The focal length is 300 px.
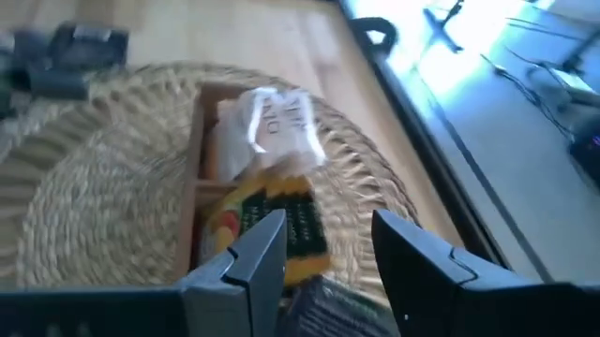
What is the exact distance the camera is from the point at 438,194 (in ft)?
1.094

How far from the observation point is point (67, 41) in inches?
12.11

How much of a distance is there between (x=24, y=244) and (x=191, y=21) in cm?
31.7

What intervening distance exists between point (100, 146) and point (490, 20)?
13.932 feet

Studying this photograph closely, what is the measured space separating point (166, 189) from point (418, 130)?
0.291 m

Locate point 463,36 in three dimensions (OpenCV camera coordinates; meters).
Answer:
(1.569, -1.322, 2.994)

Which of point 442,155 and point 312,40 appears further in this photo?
point 312,40

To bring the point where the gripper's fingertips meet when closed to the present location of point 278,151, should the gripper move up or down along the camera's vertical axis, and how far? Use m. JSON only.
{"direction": "up", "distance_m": 0.031}

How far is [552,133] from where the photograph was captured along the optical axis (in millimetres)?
2387

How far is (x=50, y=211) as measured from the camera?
8.26 inches

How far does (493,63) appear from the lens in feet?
9.205

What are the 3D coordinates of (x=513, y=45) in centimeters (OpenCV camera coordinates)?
(219.4, -131.7, 317.9)

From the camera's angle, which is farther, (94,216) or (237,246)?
(94,216)

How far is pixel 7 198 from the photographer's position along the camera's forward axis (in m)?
0.207

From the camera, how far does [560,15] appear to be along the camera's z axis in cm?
348.5

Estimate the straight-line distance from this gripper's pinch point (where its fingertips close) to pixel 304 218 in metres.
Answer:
0.085

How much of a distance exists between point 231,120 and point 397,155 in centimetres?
20.6

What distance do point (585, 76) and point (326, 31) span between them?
3.611 m

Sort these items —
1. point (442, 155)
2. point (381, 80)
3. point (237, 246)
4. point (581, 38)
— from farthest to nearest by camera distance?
point (581, 38) > point (381, 80) > point (442, 155) > point (237, 246)

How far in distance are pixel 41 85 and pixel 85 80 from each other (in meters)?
0.039

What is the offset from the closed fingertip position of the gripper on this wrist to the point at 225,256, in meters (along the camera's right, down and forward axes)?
(-0.029, 0.001, -0.040)

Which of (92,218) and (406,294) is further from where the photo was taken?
(92,218)

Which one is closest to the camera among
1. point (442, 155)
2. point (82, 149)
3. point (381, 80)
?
point (82, 149)

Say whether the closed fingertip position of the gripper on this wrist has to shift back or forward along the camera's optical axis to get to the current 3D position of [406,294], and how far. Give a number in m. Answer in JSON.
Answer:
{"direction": "back", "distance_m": 0.030}

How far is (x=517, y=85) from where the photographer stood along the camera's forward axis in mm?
2717

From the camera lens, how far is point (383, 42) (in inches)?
19.59

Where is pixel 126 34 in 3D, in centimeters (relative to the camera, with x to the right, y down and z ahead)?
(-20.3, -15.4, 34.1)
